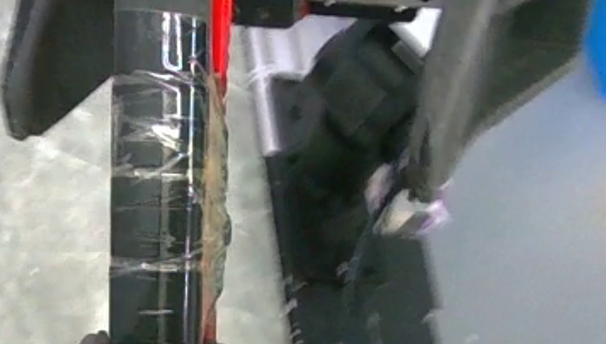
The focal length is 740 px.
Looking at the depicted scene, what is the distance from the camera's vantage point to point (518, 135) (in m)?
0.733

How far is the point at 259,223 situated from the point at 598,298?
0.300 m

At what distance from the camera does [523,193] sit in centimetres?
68.8

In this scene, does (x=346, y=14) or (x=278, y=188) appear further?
(x=278, y=188)

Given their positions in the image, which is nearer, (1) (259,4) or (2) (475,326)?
(1) (259,4)

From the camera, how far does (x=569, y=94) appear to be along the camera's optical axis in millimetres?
805

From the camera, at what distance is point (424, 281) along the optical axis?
0.577m

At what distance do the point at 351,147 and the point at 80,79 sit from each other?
0.376m

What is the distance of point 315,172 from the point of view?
0.567 metres

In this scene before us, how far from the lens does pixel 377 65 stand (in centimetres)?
49.3

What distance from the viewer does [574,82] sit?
822 millimetres

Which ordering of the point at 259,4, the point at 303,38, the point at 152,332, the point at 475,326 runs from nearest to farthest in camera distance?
the point at 152,332 → the point at 259,4 → the point at 475,326 → the point at 303,38

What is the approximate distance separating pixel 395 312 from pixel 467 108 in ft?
1.422

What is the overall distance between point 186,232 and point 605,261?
62.5 centimetres

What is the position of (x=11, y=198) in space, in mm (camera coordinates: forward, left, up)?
(487, 201, -17)

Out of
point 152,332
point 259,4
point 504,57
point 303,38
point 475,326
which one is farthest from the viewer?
point 303,38

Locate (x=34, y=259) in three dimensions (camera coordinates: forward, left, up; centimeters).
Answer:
(46.6, 17.8, -5.7)

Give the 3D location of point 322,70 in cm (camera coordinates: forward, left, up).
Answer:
(51.5, -1.1, 6.7)

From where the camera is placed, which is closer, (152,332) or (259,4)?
(152,332)

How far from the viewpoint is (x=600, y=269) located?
66.6cm

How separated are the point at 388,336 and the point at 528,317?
0.132m

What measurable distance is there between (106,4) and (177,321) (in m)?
0.085

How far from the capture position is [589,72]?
0.843m
